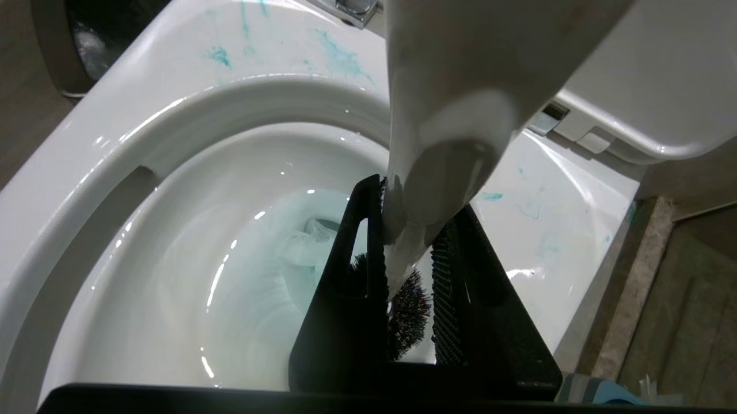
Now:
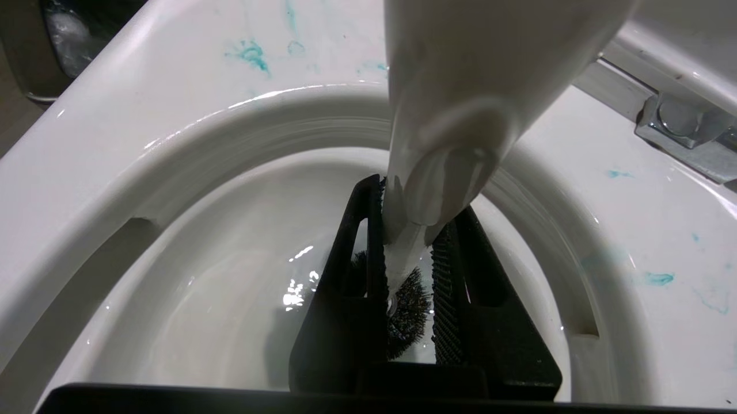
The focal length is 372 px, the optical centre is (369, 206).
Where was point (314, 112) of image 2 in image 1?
[263, 95]
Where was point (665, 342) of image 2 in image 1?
[499, 242]
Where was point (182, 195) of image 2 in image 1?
[173, 154]
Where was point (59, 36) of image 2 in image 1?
[83, 49]
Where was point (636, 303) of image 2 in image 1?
[482, 217]
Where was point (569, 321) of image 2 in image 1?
hidden
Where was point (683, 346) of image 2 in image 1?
[511, 244]
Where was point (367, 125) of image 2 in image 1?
[303, 104]
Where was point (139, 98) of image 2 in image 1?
[143, 85]
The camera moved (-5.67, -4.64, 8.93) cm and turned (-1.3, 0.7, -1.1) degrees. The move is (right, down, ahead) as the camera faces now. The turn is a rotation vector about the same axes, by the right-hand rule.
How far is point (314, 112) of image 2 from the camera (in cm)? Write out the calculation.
In image 1: (263, 95)
Lens distortion: small
Corrected for the turn = (263, 95) rotated by (1.3, -0.7, 1.1) degrees = (260, 83)
Disparity in x = 260 - 314 = -54 px
Pixels from centre = 260 - 369 = -109 px
Depth = (focal length * move right - pixels from centre * move ahead) / disparity = (372 * (-5.67) - (-109) * 8.93) / (-54) = (-2109.24 - (-973.37)) / (-54) = -1135.87 / (-54) = 21.0 cm
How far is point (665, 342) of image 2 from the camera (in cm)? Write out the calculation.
In image 1: (499, 242)
Lens distortion: small
Corrected for the turn = (499, 242) rotated by (1.3, -0.7, 1.1) degrees = (493, 236)
Disparity in x = 493 - 665 = -172 px
Pixels from centre = 493 - 369 = 124 px
Depth = (focal length * move right - pixels from centre * move ahead) / disparity = (372 * (-5.67) - 124 * 8.93) / (-172) = (-2109.24 - 1107.32) / (-172) = -3216.56 / (-172) = 18.7 cm
